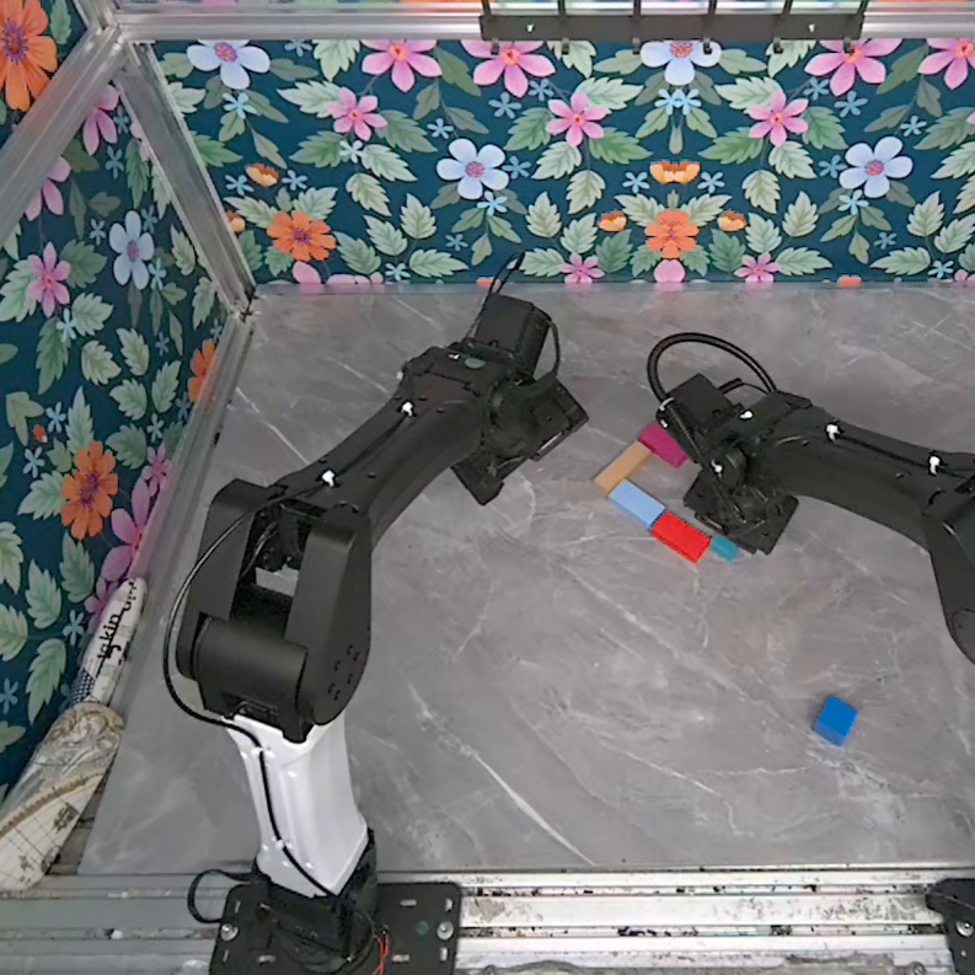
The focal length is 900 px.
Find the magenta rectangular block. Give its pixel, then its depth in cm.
(655, 437), 106.2 cm
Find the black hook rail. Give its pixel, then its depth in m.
(712, 25), 0.939 m
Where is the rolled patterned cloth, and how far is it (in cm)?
(36, 826), 77.9 cm
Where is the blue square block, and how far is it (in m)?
(835, 722), 0.859 m
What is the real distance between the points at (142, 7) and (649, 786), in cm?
93.9
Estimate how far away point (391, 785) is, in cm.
83.5
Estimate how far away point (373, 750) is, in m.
0.853
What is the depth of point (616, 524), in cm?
100.2
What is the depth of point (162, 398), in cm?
109.7
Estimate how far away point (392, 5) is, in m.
0.947
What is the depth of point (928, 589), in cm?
58.8
